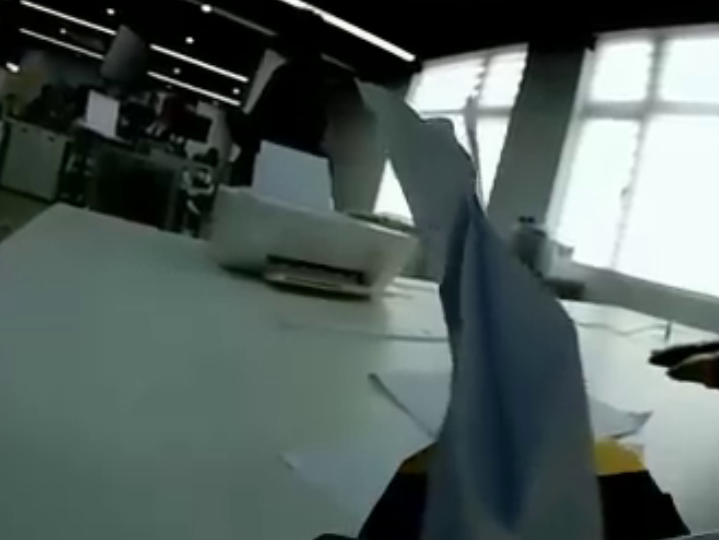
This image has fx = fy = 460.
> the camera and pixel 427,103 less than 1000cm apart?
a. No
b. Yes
b
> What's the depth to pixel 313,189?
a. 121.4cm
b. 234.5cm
a
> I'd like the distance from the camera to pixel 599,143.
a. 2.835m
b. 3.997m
a
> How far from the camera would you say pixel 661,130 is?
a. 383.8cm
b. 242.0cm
b
